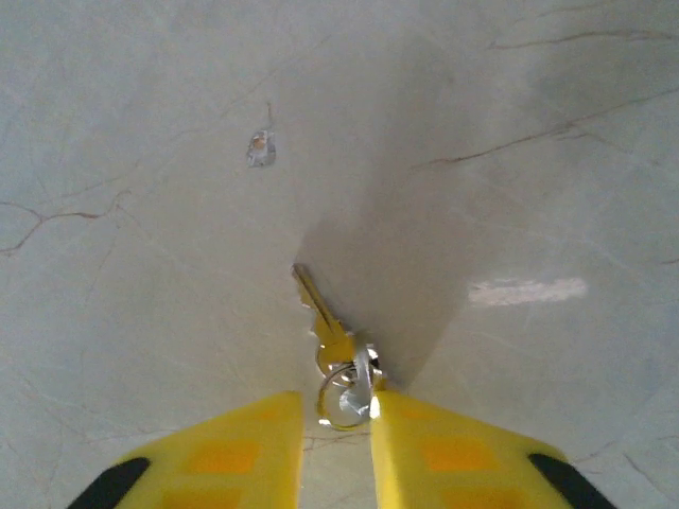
Operator: How far is the tabletop at (159,265) from me, looking through this camera?
Robot: 87 mm
Operator: the spot at pixel (327,425) further from lens than the spot at pixel (418,423)
(Y/N)
Robot: Y
Operator: Could you tell me how far apart the tabletop at (159,265) and the key at (316,310) really are?
Robot: 34 mm
Operator: How far off is the key at (316,310) from whoever took this picture?
Robot: 89 mm
Operator: From where this photo was taken, how far away is the spot at pixel (554,336)?
Robot: 89 mm
Operator: Say the depth of the spot at pixel (140,319).
Robot: 91 mm
Operator: Please report the distance between the lens and the spot at pixel (393,175).
Robot: 79 mm
